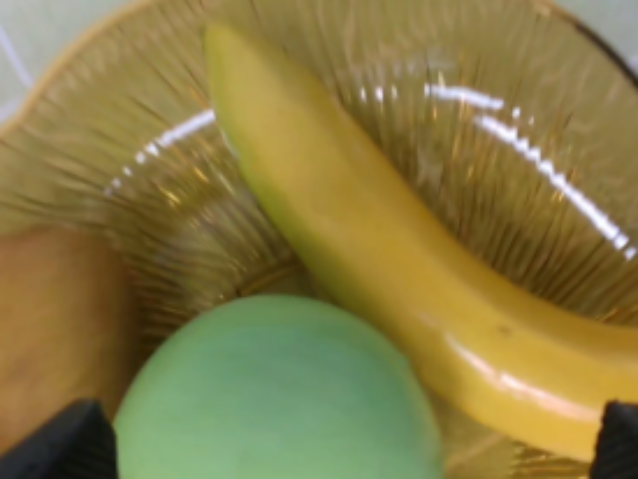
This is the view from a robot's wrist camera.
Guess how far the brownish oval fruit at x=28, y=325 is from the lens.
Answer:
Somewhere near 19.4 cm.
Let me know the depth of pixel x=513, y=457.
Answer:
About 23.4 cm from the camera.
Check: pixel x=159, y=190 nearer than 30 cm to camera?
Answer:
Yes
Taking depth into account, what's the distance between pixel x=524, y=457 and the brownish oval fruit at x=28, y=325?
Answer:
Around 14.5 cm, point to point.
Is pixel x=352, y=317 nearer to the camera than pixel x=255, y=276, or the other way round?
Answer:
Pixel x=352, y=317, it seems.
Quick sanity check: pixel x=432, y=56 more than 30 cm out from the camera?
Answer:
No
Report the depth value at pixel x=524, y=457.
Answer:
It's roughly 23.4 cm from the lens.
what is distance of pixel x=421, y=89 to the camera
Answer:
It's roughly 22.3 cm from the lens.
